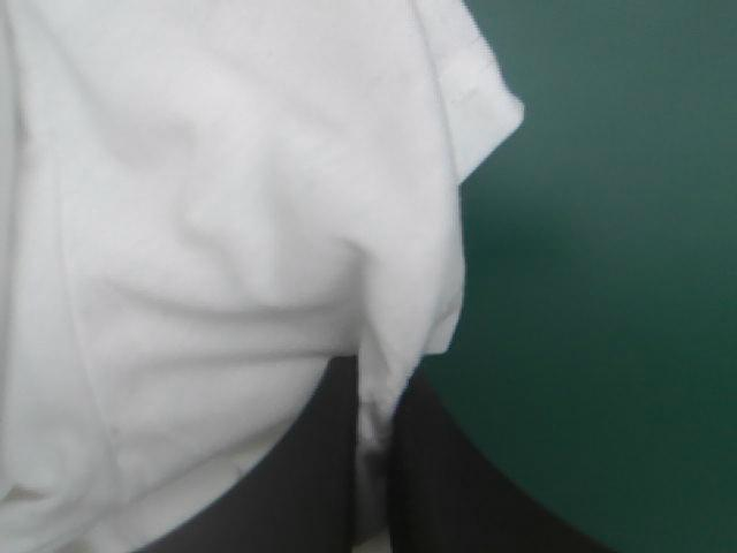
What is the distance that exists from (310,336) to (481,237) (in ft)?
0.188

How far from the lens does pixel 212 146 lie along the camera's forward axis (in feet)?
0.390

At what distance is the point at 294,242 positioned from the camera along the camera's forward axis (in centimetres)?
11.7

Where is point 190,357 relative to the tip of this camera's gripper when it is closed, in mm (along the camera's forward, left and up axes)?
(6, 41, 8)

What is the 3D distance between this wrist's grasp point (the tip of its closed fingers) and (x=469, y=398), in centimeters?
5.7

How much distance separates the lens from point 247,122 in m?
0.118

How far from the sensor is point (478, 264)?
0.513ft

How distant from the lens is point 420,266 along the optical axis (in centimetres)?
10.9

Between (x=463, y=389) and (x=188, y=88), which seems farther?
(x=463, y=389)

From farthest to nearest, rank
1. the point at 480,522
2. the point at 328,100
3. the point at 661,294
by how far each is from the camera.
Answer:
the point at 661,294, the point at 328,100, the point at 480,522

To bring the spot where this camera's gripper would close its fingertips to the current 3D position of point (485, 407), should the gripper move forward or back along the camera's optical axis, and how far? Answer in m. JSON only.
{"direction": "forward", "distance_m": 0.049}

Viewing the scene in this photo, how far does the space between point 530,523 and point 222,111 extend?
94 millimetres

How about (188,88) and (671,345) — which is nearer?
(188,88)

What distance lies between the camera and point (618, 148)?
14.5 cm

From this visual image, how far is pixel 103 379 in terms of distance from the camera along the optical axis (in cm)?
13.2

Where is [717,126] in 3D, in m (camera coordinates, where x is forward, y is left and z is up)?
(0.143, -0.087, 0.031)

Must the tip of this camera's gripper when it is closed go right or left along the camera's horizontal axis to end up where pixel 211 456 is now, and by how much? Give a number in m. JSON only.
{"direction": "left", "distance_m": 0.038}

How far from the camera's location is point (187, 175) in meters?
0.122

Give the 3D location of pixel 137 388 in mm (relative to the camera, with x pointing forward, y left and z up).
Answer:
(132, 53, -32)

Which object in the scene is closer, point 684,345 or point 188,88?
point 188,88

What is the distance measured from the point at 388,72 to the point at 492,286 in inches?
2.75

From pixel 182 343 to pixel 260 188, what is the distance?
0.040 meters

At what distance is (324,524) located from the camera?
6.6 centimetres

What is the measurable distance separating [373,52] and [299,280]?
0.050 metres

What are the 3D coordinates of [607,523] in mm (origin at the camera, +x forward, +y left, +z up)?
(184, -77, -88)

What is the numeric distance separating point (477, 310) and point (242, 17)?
0.096 m

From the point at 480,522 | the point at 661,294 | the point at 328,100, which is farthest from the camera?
the point at 661,294
